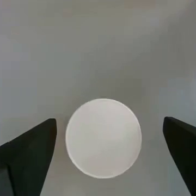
the white cap @ (103, 138) sideways distance from gripper	Left 0.3 inches.
range to the white cap @ (103, 138)	3.9 inches.
